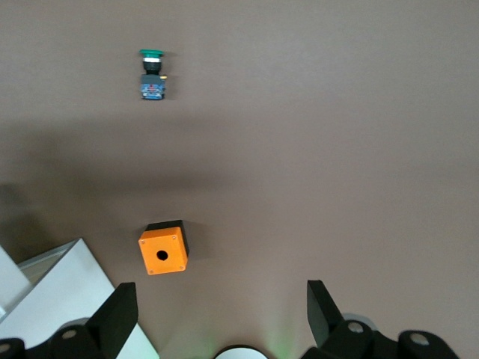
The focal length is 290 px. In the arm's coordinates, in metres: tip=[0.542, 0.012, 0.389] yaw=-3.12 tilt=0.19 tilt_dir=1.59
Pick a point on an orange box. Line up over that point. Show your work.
Orange box: at (163, 246)
Going straight down, the gripper lands at: (233, 149)
Error right in the picture ≈ -0.130 m
Error up in the picture ≈ -0.166 m
Picture right, in the arm's axes = (cos(yaw), sin(yaw)) = (cos(-3.12), sin(-3.12)) = (-1.000, -0.022)
Picture up, in the arm's axes = (-sin(yaw), cos(yaw)) = (0.022, -1.000)
Move = error right × picture right + error up × picture up = -0.130 × (-1.000, -0.022) + (-0.166) × (0.022, -1.000) = (0.126, 0.169) m
Target = tip + move = (0.542, 0.012) + (0.126, 0.169) = (0.668, 0.181) m
Distance to move = √(0.126² + 0.169²) = 0.211 m
Lined up to begin with (within 0.02 m)? 0.211 ≥ 0.02, so no
